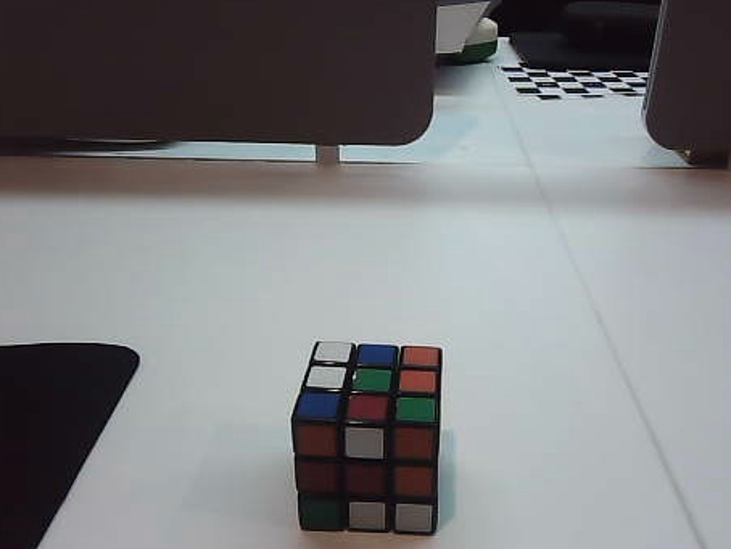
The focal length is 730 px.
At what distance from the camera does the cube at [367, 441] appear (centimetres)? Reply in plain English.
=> The cube at [367, 441] sits about 27.8 cm away.
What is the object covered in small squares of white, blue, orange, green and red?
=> It is a scrambled Rubik's cube.
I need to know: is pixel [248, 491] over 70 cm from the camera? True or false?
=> false
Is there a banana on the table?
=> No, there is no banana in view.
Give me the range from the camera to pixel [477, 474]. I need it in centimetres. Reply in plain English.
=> 33.5 cm from the camera.
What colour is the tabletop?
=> White
